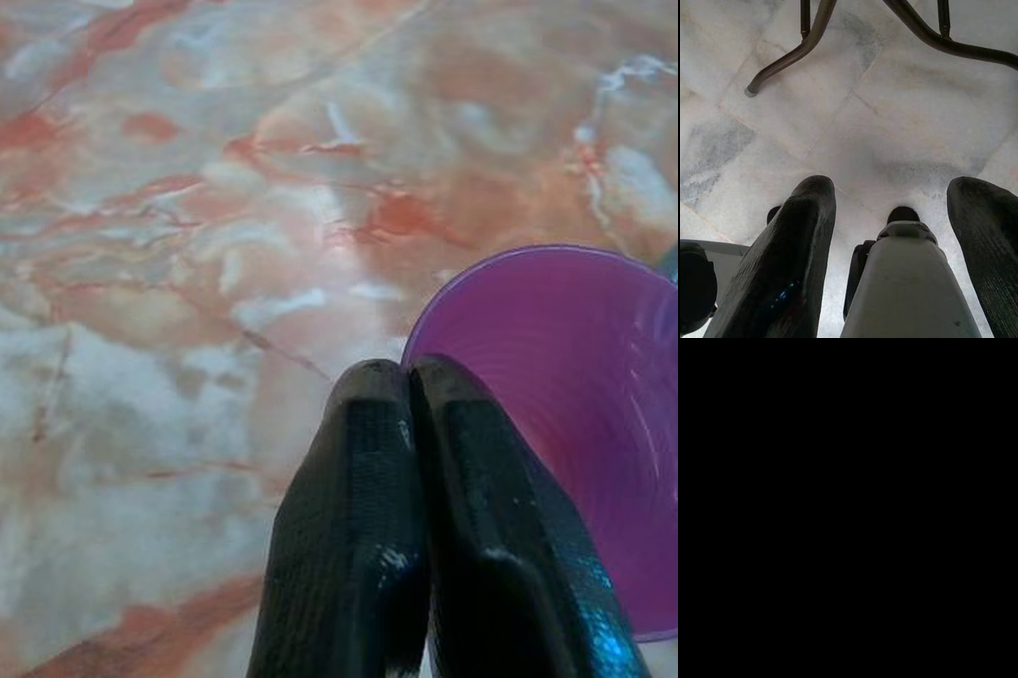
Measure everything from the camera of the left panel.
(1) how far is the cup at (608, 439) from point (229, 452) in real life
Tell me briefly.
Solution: Roughly 120 millimeters in a straight line.
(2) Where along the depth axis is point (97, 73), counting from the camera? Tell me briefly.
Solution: That's 291 millimeters.
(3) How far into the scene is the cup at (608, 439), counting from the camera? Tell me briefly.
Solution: Somewhere near 144 millimeters.
